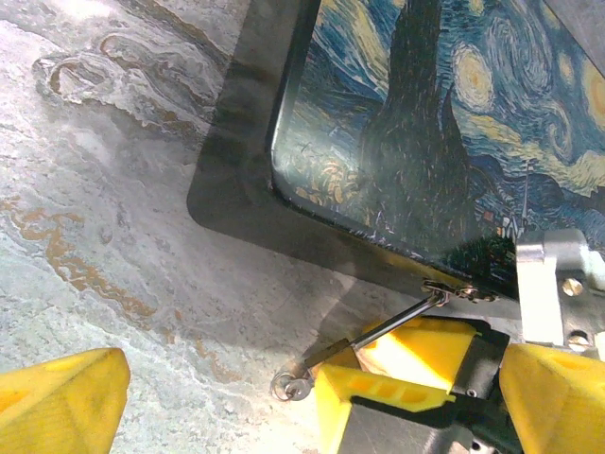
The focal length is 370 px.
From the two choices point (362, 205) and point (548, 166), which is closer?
point (362, 205)

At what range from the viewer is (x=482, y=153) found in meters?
0.165

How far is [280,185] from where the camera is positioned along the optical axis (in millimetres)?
106

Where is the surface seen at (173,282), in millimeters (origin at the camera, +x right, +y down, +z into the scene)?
(-62, 25, 170)

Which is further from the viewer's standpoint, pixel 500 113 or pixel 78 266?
pixel 500 113

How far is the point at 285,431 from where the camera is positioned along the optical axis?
7.68 inches

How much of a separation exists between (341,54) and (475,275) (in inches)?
4.04

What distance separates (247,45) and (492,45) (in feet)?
0.408

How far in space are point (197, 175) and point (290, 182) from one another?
0.284 feet

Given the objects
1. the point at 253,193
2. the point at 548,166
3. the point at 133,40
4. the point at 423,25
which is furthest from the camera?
the point at 548,166

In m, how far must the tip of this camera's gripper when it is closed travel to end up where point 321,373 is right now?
0.088

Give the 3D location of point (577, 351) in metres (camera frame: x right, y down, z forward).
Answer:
(0.092, 0.042, 0.125)

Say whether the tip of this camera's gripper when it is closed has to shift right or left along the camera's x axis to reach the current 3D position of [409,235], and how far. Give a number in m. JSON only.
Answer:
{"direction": "right", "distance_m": 0.036}

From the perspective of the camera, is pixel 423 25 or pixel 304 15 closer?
pixel 304 15

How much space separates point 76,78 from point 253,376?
0.522 ft

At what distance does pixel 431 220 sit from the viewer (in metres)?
0.142

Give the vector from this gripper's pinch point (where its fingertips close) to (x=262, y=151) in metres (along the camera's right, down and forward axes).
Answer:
(-0.014, -0.057, 0.013)

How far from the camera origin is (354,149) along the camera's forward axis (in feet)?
0.404

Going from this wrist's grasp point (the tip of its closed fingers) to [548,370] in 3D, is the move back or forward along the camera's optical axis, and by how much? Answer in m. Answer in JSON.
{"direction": "back", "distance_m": 0.017}

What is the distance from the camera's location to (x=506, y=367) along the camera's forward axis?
0.299 ft

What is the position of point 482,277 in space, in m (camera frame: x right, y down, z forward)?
(0.075, 0.021, 0.158)

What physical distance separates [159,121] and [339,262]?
0.109 meters

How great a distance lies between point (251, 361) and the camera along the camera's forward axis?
7.41 inches

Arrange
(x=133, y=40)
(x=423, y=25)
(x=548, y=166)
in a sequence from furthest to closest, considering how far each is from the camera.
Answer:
(x=548, y=166) > (x=133, y=40) > (x=423, y=25)

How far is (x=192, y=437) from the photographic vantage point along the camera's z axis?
169 mm

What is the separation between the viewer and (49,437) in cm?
6.8

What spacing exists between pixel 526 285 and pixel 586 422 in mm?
74
